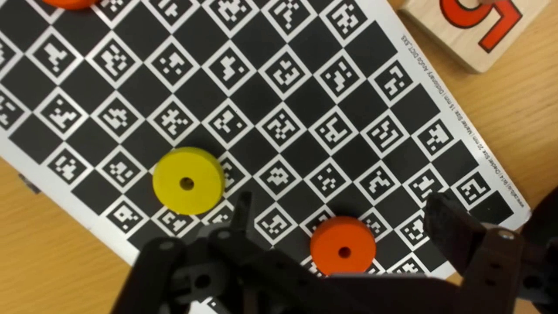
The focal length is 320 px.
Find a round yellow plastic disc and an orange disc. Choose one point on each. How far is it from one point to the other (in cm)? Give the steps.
Round yellow plastic disc: pixel (188, 175), depth ~ 16.4 cm
Orange disc: pixel (341, 241), depth ~ 17.7 cm
Offset across the image ~ 8.9 cm
Depth offset = 17.7 - 16.4 = 1.3 cm
Straight-line distance = sqrt(offset across the image**2 + depth offset**2) = sqrt(8.9**2 + 1.3**2) = 9.0 cm
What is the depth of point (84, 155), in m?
0.17
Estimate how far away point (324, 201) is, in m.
0.18
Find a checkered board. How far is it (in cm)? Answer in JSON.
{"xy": [291, 84], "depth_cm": 16.3}
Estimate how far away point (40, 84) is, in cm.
15.9
